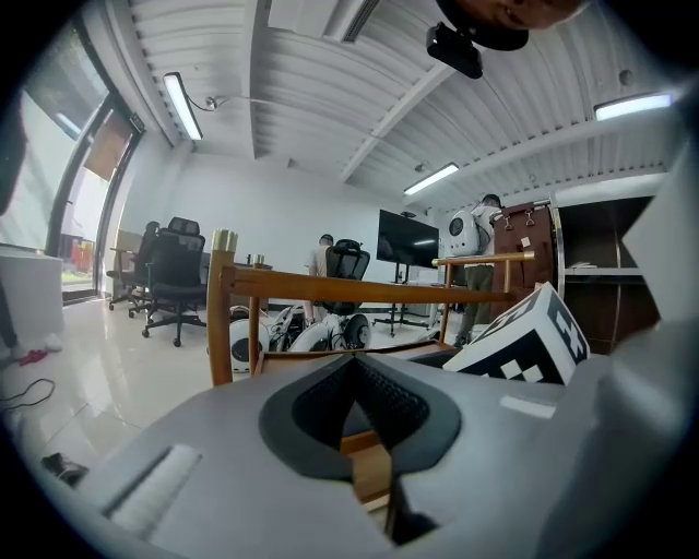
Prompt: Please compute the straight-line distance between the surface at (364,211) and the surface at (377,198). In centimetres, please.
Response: It's about 53.9 cm.

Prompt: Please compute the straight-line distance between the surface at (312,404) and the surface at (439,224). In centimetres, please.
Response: It's about 508.5 cm.

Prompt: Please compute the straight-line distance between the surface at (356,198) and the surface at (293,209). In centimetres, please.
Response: It's about 137.7 cm.

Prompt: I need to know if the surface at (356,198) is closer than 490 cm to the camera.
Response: yes

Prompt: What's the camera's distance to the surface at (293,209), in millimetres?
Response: It's 2796 mm away.

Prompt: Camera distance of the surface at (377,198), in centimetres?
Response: 356.8 cm.

